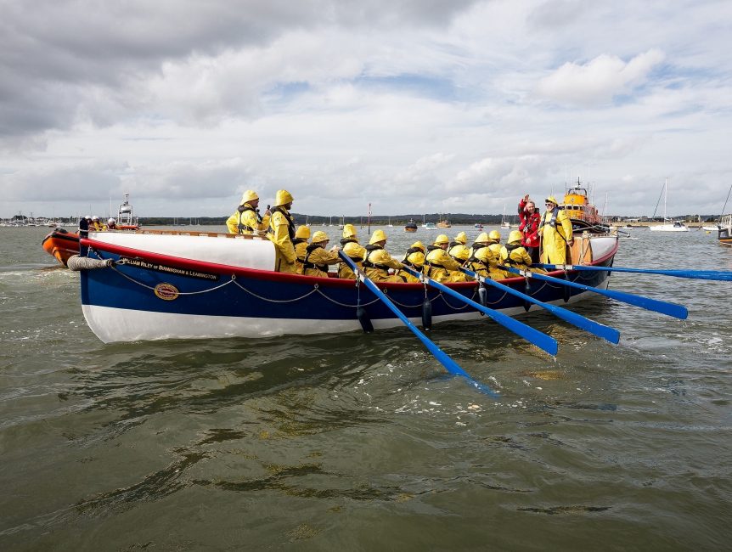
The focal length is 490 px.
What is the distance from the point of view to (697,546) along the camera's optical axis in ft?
11.0

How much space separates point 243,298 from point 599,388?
217 inches

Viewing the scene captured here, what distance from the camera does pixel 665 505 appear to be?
3822 millimetres

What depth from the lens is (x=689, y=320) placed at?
11195mm

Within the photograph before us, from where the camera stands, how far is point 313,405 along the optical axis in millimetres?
5828

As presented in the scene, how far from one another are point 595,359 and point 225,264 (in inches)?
246

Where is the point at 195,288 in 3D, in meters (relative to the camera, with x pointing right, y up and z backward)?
(-2.68, -0.19, -7.65)

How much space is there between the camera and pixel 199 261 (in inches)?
298

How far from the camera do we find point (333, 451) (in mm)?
4629

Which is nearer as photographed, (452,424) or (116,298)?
(452,424)

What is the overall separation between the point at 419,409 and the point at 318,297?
3428 millimetres

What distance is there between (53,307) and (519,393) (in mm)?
11205

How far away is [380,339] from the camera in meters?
9.13

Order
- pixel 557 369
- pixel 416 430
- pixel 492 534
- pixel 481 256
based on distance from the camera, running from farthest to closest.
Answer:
1. pixel 481 256
2. pixel 557 369
3. pixel 416 430
4. pixel 492 534

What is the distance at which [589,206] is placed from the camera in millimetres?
40406

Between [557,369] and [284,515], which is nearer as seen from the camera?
[284,515]

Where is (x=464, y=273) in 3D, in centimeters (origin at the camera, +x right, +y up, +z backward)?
(231, 5, -1144)

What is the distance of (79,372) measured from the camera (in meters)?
6.88

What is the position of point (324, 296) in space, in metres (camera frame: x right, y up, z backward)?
(-0.73, -0.37, -8.67)

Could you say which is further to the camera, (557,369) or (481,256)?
(481,256)

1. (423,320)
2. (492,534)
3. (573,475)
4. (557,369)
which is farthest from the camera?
(423,320)

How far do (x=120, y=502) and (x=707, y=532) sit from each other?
4.36m

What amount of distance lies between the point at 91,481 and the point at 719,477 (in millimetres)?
5393
